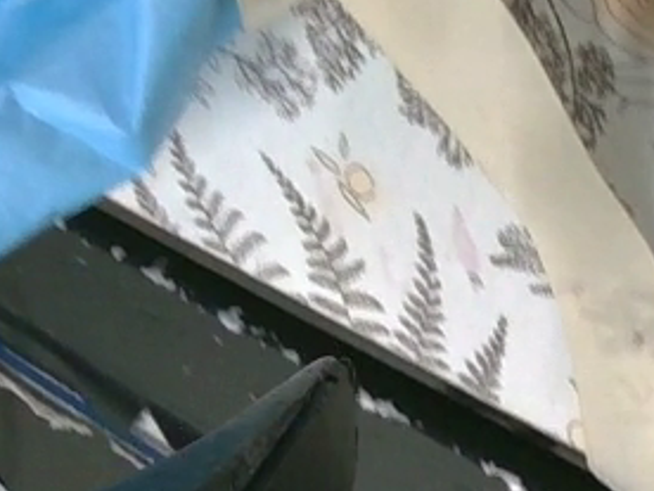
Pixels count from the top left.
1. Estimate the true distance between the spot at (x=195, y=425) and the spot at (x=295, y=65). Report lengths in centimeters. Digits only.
11.6
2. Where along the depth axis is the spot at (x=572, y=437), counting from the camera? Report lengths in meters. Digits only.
0.212
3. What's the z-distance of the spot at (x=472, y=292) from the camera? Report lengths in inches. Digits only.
8.5
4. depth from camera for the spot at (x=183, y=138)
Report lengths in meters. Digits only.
0.258
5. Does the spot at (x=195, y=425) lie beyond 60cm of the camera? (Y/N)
N.
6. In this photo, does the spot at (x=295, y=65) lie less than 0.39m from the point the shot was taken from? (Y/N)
Y.
